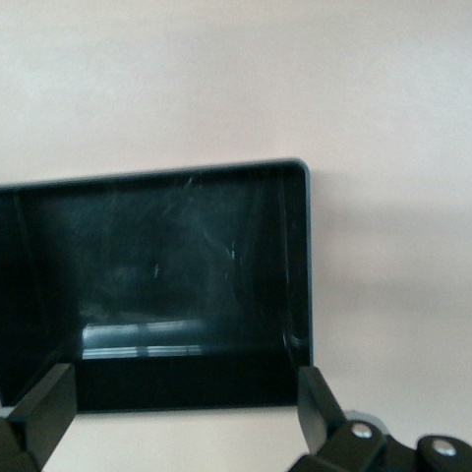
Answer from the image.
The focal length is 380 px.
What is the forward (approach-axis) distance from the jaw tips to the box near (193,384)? About 22.5 centimetres, forward only.
